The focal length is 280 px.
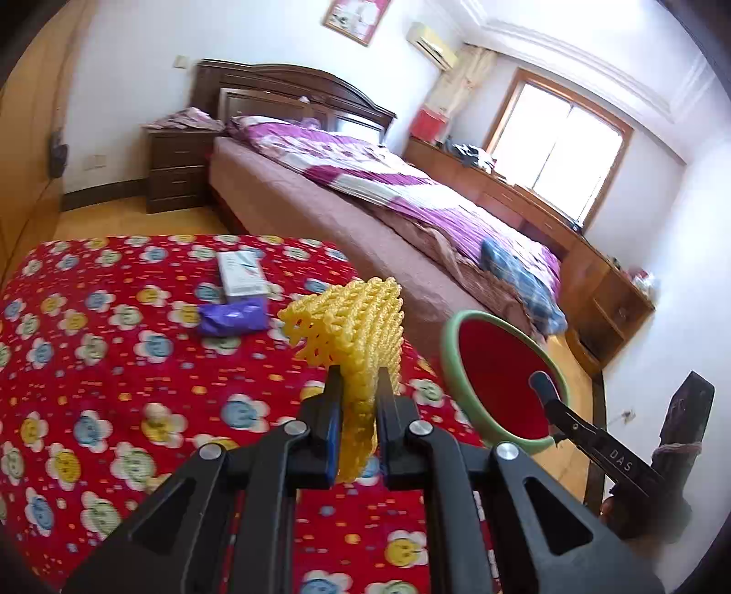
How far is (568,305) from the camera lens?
213.5 centimetres

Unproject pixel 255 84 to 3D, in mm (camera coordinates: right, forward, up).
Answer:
(-759, 1434, 1542)

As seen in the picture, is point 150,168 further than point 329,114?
No

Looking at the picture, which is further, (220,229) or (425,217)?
(220,229)

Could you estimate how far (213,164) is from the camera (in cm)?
132.9

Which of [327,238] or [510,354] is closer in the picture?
[510,354]

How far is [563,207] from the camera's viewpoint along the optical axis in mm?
2498

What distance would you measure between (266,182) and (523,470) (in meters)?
1.219

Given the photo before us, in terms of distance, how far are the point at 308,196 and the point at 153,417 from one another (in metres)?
0.955

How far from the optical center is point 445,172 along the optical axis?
290.1cm

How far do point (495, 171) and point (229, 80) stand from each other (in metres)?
2.948

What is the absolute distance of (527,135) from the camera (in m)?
2.511

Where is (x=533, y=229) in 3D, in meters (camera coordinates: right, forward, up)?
(1.762, 2.436, 0.753)

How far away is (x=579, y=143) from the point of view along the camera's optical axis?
2107 mm

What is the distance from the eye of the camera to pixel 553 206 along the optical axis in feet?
8.335

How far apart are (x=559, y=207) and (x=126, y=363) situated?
3608mm

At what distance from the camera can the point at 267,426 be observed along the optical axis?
8.08 inches

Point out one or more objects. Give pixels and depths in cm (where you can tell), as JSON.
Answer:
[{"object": "bin", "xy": [502, 360], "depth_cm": 46.2}, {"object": "white carton", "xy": [241, 273], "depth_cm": 31.4}, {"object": "red flowered cloth", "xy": [114, 365]}, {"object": "yellow foam net sleeve", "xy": [352, 329]}, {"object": "dark nightstand", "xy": [176, 168], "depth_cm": 124.1}, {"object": "purple wrapper", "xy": [233, 317], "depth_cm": 26.0}]
